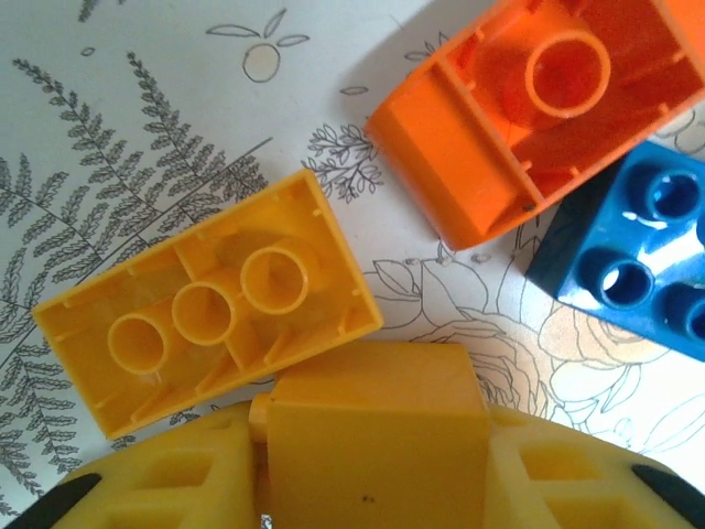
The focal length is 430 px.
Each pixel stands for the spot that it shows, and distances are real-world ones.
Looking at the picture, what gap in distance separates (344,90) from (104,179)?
6.1 cm

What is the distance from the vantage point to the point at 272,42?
0.093m

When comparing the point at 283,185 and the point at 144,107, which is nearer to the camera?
the point at 283,185

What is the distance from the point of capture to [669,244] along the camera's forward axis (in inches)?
2.93

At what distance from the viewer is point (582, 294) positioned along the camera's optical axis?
0.256ft

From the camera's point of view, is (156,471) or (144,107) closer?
(156,471)

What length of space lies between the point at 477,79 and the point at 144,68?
0.074m

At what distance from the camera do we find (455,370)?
0.283ft

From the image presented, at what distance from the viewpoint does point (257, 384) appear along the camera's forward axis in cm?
10.7

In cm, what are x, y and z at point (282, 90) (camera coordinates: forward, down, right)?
(9.5, -3.9, -1.6)

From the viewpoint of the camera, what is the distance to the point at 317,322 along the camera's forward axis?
8.7cm

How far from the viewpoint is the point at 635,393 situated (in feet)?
0.326

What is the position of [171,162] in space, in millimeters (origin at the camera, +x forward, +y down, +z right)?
(100, -24, -43)

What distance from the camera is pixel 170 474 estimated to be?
72 mm

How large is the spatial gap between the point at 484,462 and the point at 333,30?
0.089m

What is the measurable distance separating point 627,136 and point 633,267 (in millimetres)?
22

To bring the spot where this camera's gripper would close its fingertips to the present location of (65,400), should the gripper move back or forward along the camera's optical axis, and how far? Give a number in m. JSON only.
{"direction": "forward", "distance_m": 0.022}

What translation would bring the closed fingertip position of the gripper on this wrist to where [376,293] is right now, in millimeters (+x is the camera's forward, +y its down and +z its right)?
(7, -28, 3)

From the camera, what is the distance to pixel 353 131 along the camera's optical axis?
9.5cm

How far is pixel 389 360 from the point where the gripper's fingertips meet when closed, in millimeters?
15

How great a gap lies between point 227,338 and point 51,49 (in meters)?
0.080

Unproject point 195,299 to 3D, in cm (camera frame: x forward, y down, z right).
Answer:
(8.6, 0.7, -3.2)

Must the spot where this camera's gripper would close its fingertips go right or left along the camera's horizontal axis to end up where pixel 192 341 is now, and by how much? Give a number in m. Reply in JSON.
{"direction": "left", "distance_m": 0.034}

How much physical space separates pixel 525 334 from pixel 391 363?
0.111 feet
